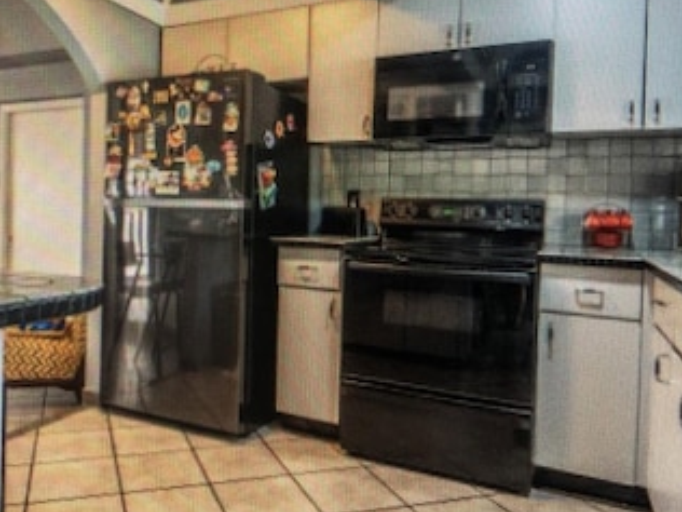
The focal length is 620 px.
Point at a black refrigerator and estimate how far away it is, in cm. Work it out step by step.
Position in the image: (199, 245)
Edges: (182, 422), (212, 72)
Size in the image = √((212 − 182)² + (422 − 72)²) = 351 px
Actual size ≈ 174.5 cm
Depth = focal length × actual size / size in the image = 620 × 174.5 / 351 = 308.2 cm
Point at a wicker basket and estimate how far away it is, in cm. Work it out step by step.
Position in the image: (46, 355)
Edges: (5, 361), (85, 348)
Size in the image = √((85 − 5)² + (361 − 348)²) = 81 px
Actual size ≈ 43.8 cm
Depth = focal length × actual size / size in the image = 620 × 43.8 / 81 = 335.3 cm
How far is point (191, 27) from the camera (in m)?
3.53
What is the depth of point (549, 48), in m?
2.71
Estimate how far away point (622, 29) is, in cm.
262.6
